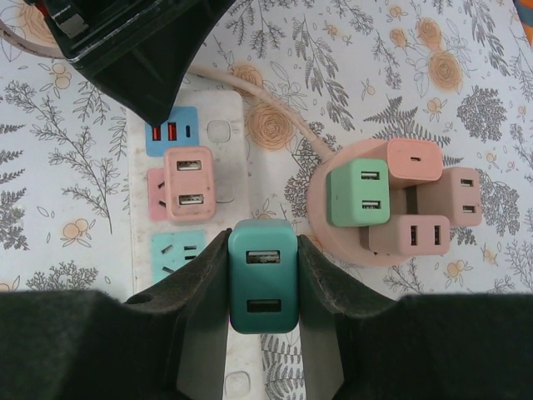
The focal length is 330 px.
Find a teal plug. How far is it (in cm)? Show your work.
Position in the image: (263, 245)
Endpoints: (262, 220), (264, 333)
Apparent span = √((264 − 262)² + (333 − 220)²) = 113 px
True span ≈ 4.1 cm
Distance = focal length × true span ÷ apparent span = 330 × 4.1 ÷ 113 = 12.0 cm
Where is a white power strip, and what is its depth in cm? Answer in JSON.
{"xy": [219, 107], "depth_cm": 22.8}
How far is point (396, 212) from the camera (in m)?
0.25
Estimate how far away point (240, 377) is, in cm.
21.0
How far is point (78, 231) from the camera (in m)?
0.22
